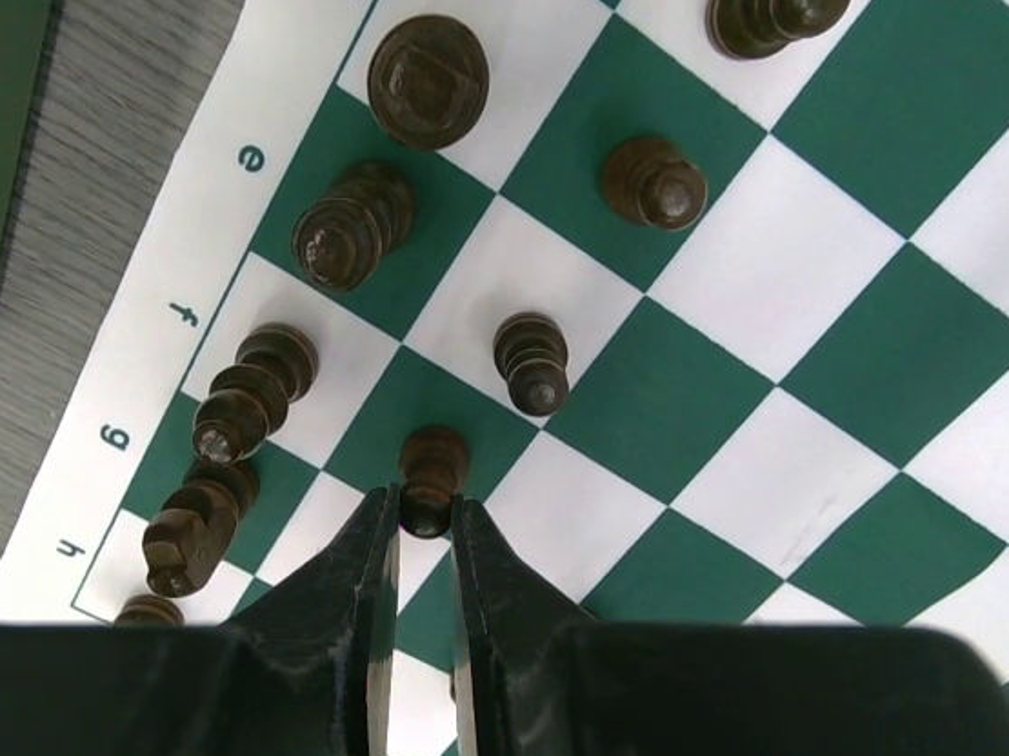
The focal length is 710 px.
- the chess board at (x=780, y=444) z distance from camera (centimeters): 16.0
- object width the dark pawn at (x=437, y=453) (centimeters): 1.2
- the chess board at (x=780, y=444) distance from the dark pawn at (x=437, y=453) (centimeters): 7.8
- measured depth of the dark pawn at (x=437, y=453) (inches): 6.0
